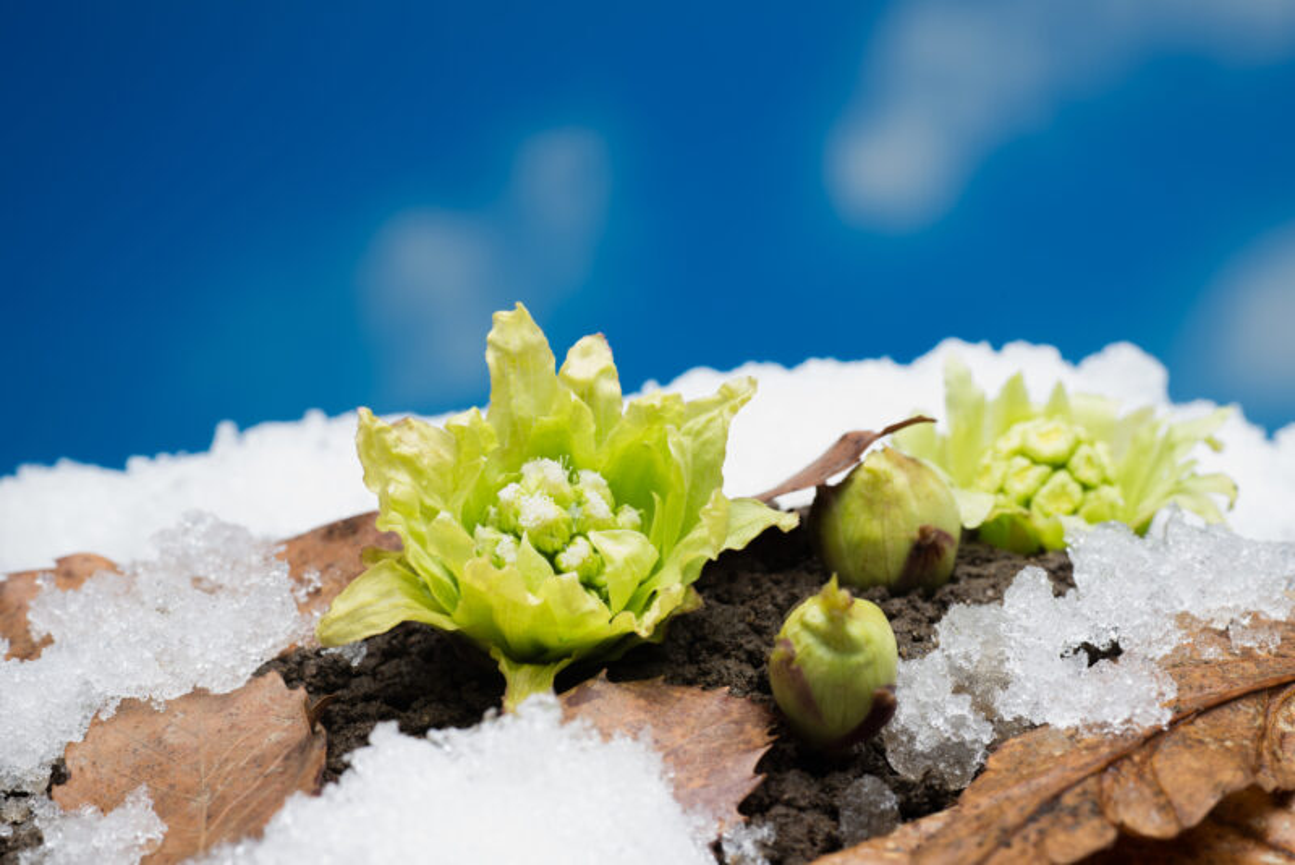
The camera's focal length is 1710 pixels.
* **the green bud at pixel column 834, row 669 width estimate:** 20 mm.
* **the yellow-green sprout at pixel column 547, row 512 width across:** 78 mm.
